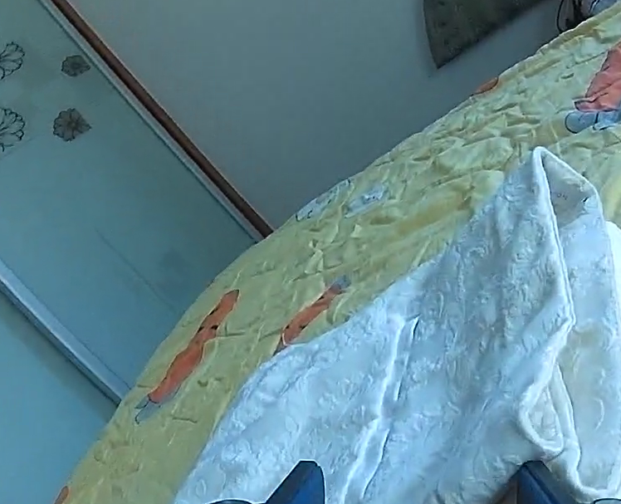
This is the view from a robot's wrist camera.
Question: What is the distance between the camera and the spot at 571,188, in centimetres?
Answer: 24.8 cm.

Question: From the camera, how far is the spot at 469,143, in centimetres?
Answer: 65.0 cm.

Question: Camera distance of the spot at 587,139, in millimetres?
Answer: 424 mm.

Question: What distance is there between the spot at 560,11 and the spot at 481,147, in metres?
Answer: 0.954 m.

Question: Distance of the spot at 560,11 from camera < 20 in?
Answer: No.

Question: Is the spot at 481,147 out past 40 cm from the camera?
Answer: Yes.

